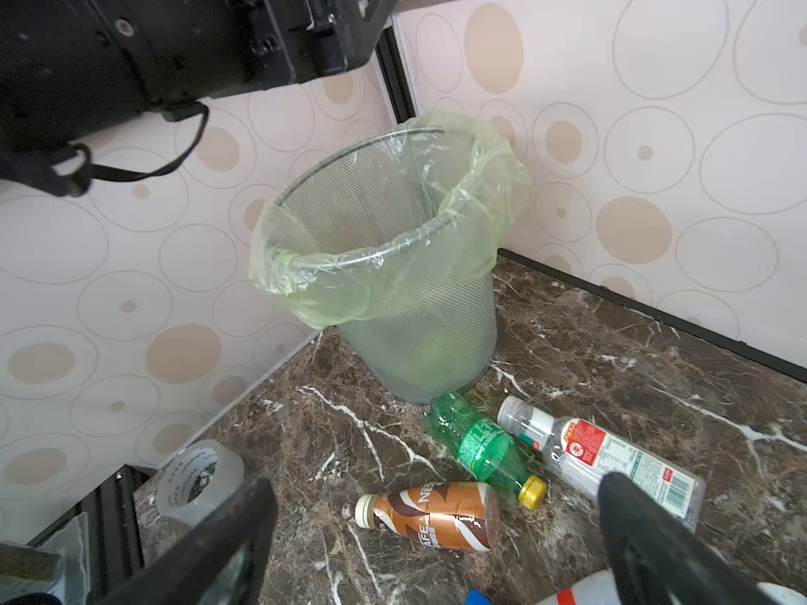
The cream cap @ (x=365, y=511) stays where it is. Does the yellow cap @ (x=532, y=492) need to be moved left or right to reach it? Left.
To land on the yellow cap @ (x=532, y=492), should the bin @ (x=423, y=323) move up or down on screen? Down.
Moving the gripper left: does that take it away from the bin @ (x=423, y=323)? No.
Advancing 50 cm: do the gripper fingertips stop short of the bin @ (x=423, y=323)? No.
